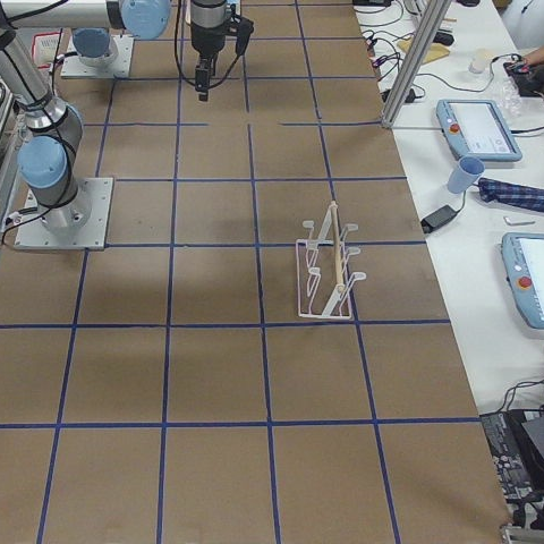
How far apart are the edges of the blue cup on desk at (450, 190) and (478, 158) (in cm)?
13.0
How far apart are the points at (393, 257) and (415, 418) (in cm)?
42.4
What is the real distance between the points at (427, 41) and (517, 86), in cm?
73.1
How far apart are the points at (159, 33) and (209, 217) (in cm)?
58.5
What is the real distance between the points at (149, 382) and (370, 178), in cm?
89.4
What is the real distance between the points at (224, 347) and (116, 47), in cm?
123.2
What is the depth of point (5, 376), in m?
1.00
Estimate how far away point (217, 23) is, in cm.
84.2
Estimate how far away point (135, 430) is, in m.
0.94
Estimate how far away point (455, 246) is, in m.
1.26
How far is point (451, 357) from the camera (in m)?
1.01
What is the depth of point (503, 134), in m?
1.45
